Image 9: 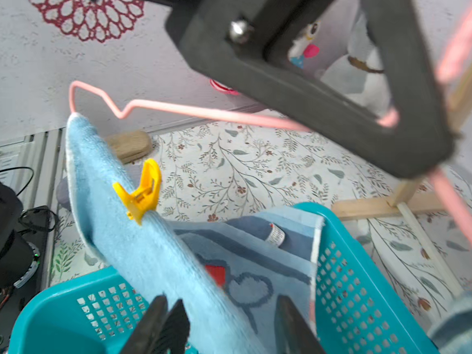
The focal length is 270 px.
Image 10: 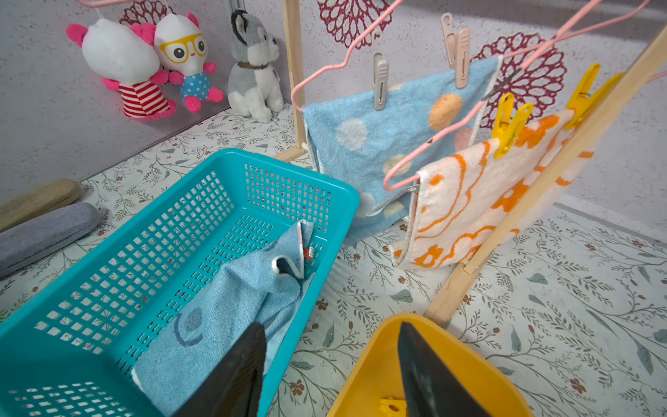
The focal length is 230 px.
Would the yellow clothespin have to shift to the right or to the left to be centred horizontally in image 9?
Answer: right
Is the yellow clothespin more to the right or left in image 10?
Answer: right
